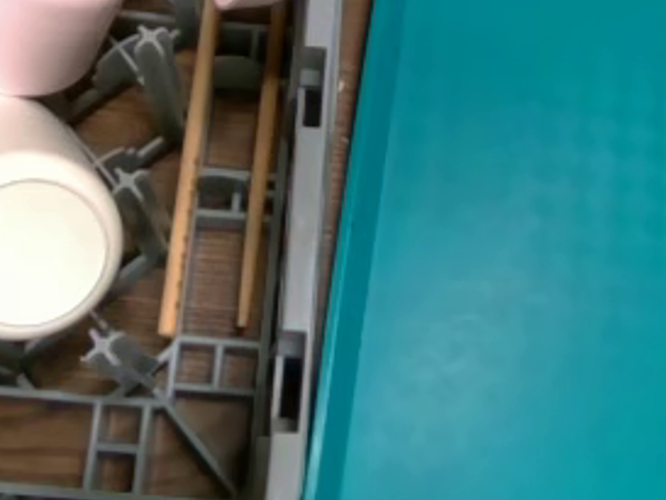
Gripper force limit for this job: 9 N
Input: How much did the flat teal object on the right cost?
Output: I can't tell its price from a photo.
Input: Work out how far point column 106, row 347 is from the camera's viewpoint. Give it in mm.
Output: 236 mm
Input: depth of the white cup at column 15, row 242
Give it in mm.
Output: 223 mm
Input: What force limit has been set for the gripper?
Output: 9 N
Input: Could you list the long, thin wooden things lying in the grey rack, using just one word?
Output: Chopsticks
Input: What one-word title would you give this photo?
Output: Dishrack
